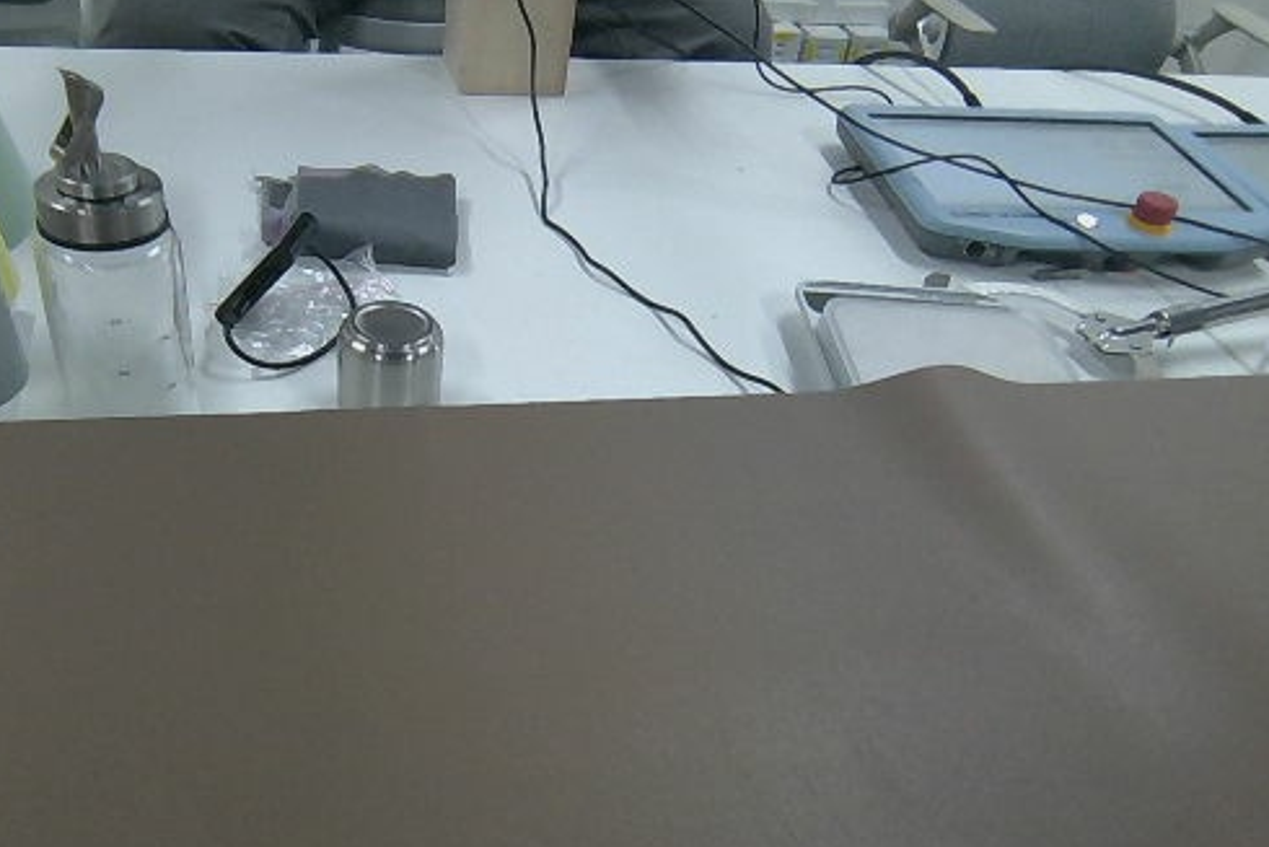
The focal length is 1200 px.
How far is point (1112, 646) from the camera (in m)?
0.433
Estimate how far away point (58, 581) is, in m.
0.404
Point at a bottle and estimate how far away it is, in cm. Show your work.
Position in the image: (107, 244)
Edges: (38, 249), (175, 237)
Size in pixels = √((175 − 38)² + (249 − 237)²) = 138 px
Physical size ≈ 5.3 cm
Depth = focal length × physical size ÷ size in pixels = 1200 × 5.3 ÷ 138 = 46.1 cm
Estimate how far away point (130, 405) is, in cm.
51.7
